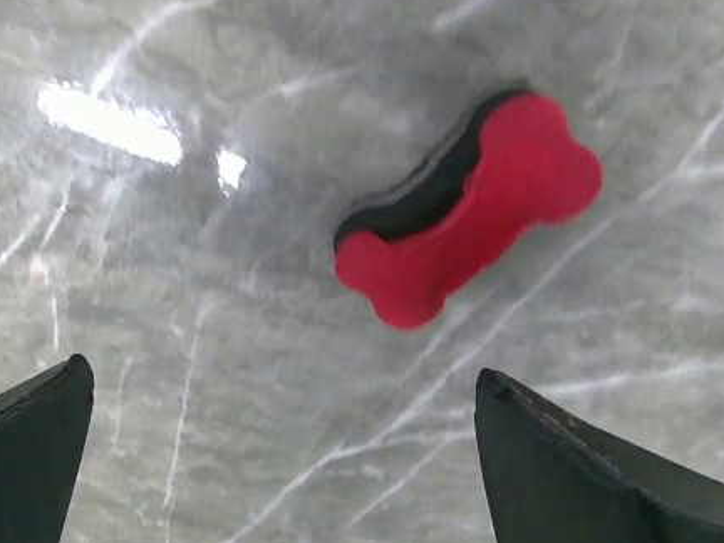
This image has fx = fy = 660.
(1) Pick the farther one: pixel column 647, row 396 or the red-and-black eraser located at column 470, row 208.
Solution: pixel column 647, row 396
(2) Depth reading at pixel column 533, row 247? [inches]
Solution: 8.2 inches
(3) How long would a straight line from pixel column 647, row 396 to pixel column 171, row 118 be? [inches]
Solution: 7.2 inches
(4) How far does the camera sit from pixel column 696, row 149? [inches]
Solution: 7.7 inches
